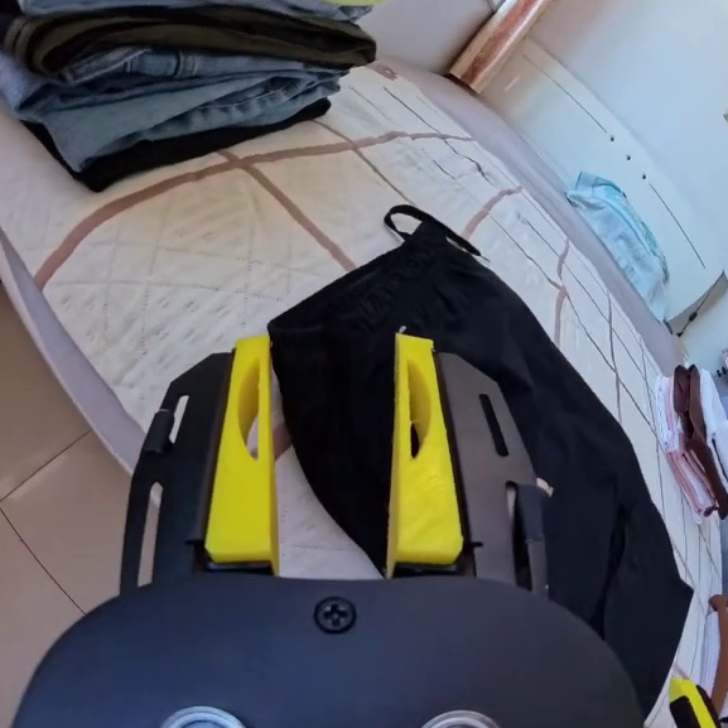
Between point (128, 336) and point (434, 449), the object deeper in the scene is point (128, 336).
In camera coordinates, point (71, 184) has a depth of 18 centimeters.
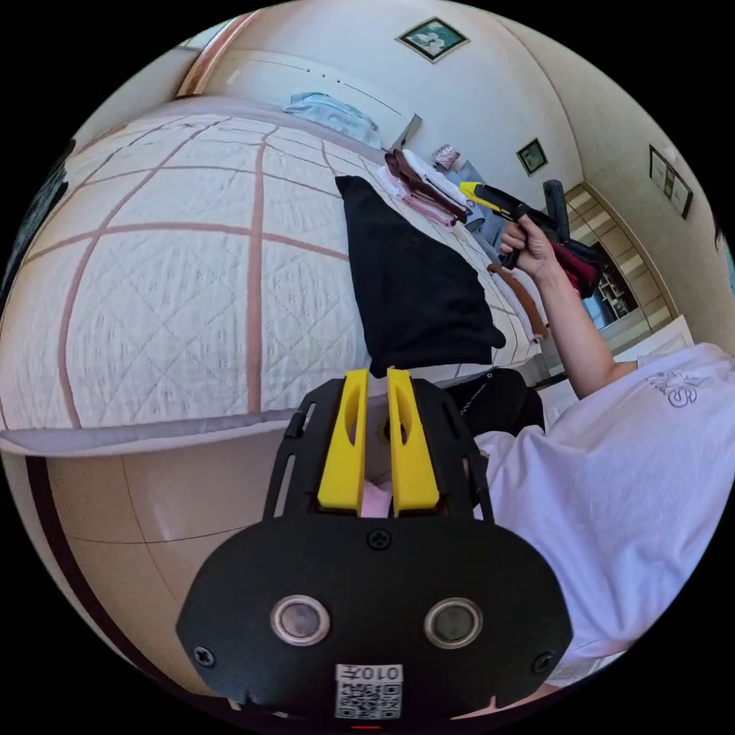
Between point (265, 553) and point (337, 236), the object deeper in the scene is point (337, 236).
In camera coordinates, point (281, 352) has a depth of 18 centimeters.
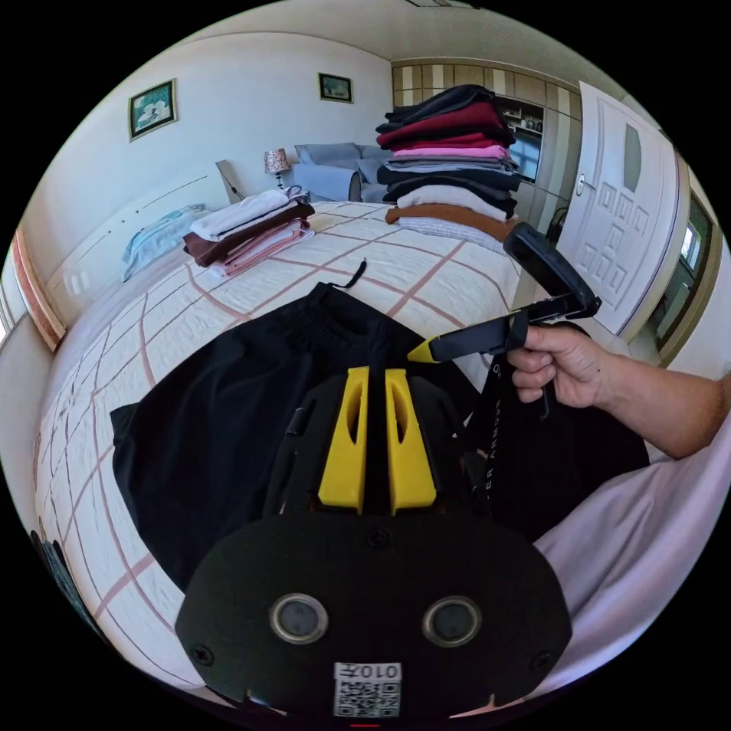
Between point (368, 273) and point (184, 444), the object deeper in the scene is point (368, 273).
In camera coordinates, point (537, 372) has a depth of 16 centimeters.
